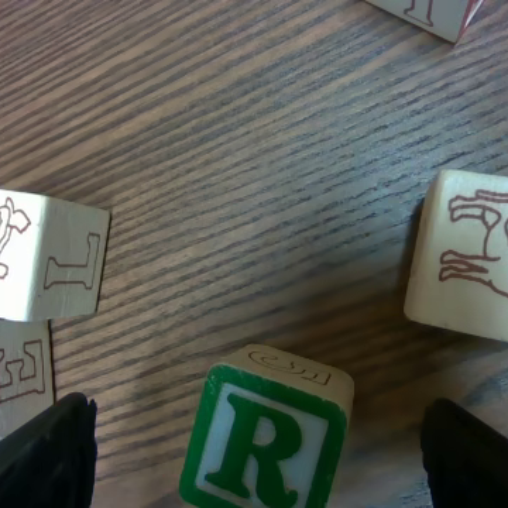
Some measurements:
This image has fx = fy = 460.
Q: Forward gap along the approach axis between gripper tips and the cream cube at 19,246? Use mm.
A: 25mm
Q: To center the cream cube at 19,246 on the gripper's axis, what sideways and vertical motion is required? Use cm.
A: left by 6cm, up by 3cm
